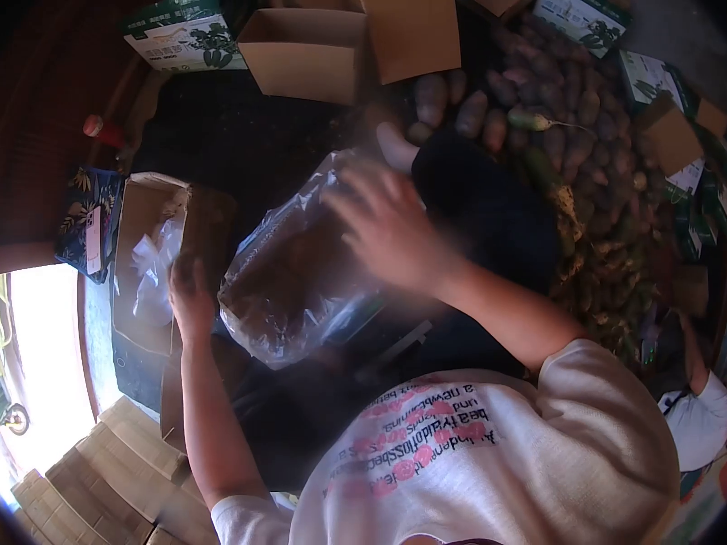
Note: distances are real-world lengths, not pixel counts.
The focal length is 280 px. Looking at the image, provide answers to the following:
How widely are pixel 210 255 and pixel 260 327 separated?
233mm

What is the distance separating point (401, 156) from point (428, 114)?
0.661ft

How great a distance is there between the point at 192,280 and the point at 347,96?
55.3cm

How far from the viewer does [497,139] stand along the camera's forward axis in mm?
612

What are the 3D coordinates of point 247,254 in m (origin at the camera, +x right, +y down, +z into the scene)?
(-0.160, -0.025, 0.363)

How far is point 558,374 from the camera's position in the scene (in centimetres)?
21.1

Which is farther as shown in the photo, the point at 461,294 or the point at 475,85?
the point at 475,85

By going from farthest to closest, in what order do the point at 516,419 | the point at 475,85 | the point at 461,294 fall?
1. the point at 475,85
2. the point at 461,294
3. the point at 516,419

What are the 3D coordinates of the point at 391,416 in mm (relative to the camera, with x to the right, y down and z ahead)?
(33, 170, 298)

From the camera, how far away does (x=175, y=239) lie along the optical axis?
0.454m

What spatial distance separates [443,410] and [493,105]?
31.52 inches

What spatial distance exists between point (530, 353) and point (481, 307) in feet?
0.287

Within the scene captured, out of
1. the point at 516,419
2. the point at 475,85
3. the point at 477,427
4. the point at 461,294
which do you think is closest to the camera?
the point at 516,419

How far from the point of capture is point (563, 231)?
2.064ft

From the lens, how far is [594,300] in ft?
2.384

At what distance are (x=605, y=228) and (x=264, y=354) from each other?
992 millimetres

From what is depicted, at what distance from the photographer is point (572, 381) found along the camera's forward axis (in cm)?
18.4

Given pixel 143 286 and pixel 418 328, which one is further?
pixel 418 328

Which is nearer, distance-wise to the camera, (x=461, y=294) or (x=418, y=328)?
(x=461, y=294)

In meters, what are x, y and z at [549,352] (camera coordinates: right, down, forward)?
(0.204, 0.089, 0.249)

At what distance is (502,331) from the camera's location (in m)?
0.277

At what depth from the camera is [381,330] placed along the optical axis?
28.78 inches

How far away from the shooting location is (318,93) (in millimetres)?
601
